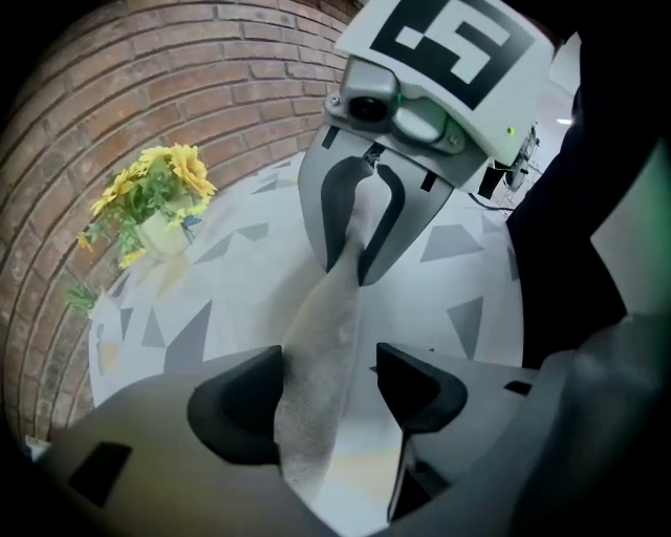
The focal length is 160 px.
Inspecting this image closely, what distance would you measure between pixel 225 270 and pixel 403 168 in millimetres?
213

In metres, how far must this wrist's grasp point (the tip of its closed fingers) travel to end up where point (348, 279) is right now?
0.047

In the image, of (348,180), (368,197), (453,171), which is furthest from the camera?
(368,197)

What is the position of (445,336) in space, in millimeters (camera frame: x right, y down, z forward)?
(103, 62, 121)

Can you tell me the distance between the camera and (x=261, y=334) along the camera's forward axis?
132mm

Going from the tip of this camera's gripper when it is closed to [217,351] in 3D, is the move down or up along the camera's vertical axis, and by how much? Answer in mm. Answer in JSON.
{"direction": "down", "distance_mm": 26}

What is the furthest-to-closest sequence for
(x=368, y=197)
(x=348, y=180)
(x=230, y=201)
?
(x=230, y=201) > (x=368, y=197) > (x=348, y=180)

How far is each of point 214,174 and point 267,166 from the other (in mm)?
162

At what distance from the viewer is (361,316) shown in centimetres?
13.8

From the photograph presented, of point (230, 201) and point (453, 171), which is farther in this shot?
point (230, 201)

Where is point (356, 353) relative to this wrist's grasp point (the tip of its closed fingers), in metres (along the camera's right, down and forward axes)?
(0.012, 0.016, 0.009)

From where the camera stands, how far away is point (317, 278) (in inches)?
6.50

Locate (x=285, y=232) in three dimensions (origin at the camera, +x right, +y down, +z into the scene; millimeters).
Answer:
(-66, -52, 214)

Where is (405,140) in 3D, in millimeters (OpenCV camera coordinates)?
(40, -72, 69)

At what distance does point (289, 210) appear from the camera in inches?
9.78

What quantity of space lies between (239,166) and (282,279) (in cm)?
37.4

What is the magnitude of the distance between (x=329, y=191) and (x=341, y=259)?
54 mm

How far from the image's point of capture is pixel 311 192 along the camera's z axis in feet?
0.347

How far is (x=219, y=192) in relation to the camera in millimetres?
323

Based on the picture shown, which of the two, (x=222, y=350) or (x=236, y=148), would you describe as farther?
(x=236, y=148)

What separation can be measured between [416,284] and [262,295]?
162mm

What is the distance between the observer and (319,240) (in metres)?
0.122

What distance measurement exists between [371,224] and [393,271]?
0.265 feet

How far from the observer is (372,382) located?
0.105 metres

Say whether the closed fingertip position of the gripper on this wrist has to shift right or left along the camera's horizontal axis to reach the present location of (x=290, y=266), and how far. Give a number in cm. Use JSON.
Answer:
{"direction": "left", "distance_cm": 5.6}

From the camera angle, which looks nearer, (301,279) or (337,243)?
(337,243)

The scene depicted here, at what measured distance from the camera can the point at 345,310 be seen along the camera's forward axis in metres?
0.107
